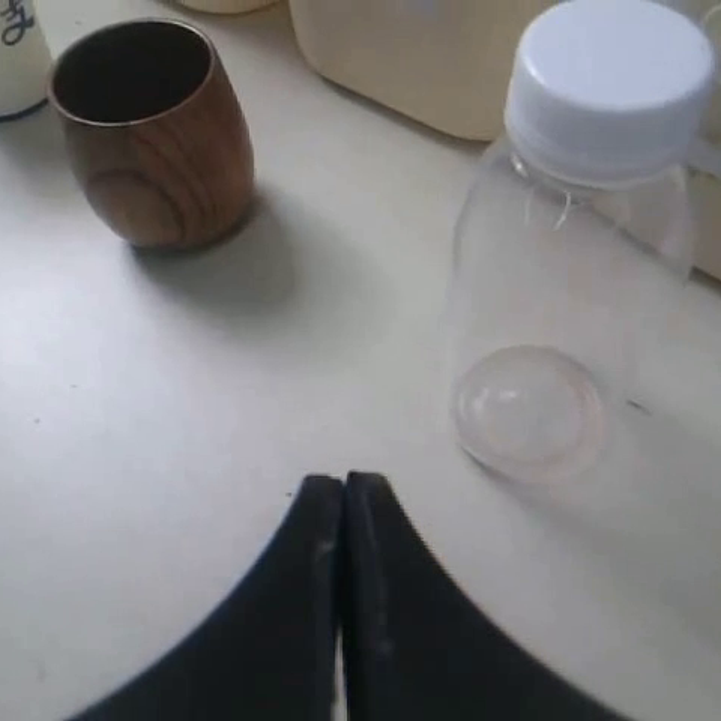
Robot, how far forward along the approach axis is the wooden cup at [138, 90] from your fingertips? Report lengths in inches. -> 9.4 inches
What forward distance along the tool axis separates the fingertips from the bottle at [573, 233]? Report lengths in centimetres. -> 6.5 centimetres
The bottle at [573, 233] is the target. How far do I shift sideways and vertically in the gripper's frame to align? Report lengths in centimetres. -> 5.3 centimetres to the right and 3.3 centimetres up
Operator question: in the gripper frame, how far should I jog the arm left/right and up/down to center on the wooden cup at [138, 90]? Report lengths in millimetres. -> 88 millimetres to the left and 56 millimetres up
